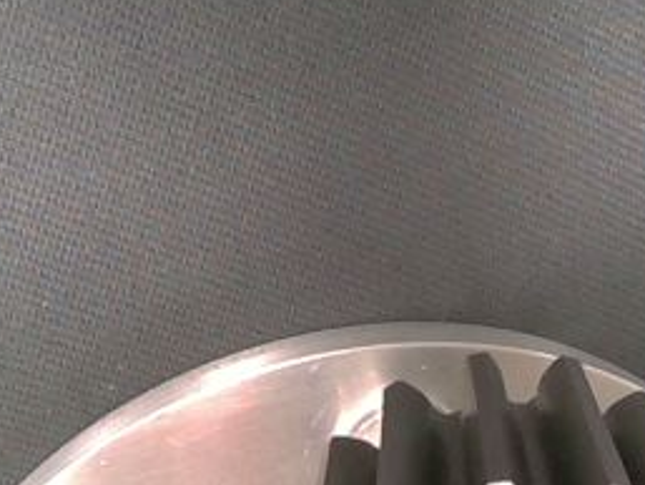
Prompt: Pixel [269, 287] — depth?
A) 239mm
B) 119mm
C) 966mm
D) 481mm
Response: B)

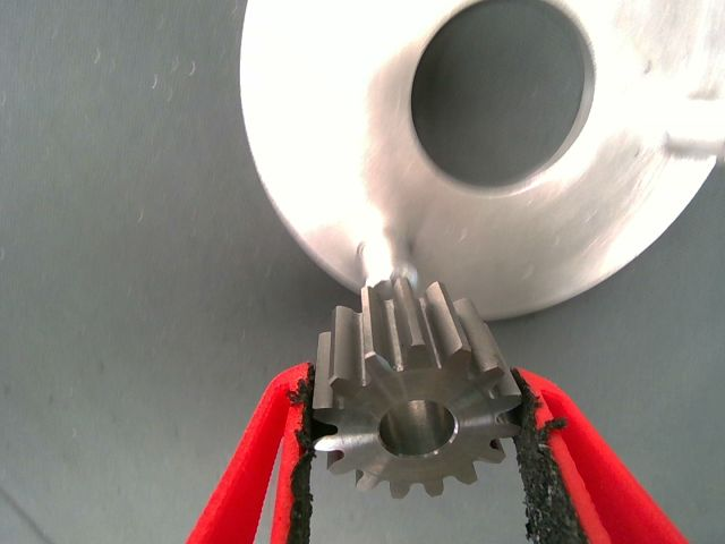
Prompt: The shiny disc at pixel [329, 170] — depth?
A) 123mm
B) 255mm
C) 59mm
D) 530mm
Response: A)

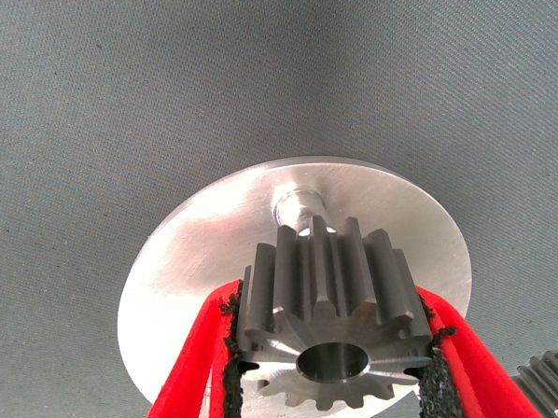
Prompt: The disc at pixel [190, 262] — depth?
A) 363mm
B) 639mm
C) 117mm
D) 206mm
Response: C)

